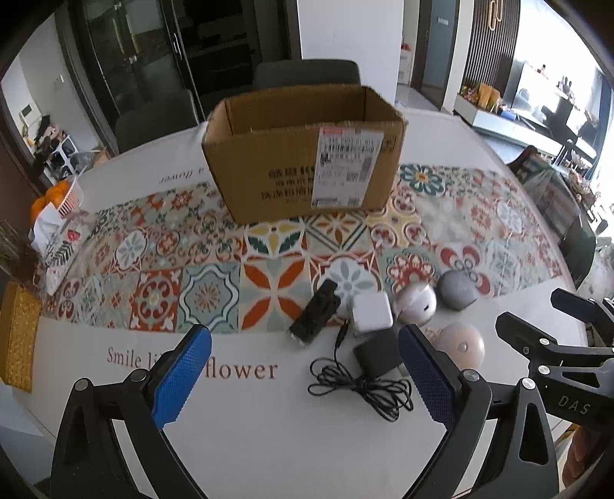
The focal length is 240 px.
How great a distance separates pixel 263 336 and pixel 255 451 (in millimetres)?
143

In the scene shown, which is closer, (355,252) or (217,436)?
(217,436)

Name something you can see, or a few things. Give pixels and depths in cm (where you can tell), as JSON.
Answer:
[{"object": "patterned tile runner", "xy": [215, 268], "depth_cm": 31.8}, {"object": "open cardboard box", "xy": [302, 153], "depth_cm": 24.8}, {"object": "grey case", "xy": [456, 289], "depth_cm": 24.8}, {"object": "tissue pack", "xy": [50, 234]}, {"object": "silver case", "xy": [416, 304], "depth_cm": 24.3}, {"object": "white cube charger", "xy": [371, 312], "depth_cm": 24.4}]

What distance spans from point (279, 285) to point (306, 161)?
15.8 cm

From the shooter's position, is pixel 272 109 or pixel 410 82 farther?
pixel 410 82

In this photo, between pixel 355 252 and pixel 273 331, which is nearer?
pixel 273 331

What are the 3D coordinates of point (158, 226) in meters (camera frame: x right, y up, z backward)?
(-0.269, 0.064, -0.373)

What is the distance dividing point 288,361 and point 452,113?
2979 millimetres

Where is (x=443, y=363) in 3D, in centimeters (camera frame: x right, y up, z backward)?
(5.5, -4.0, -7.5)

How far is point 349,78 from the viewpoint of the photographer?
2.022 feet

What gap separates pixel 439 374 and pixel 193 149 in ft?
2.076

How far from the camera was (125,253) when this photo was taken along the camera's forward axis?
0.347 m

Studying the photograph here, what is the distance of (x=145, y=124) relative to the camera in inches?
22.79

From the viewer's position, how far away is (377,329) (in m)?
0.236

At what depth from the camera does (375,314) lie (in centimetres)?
24.3

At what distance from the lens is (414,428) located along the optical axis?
196 mm

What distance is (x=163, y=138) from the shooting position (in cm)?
57.4

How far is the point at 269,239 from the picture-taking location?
33.7 centimetres
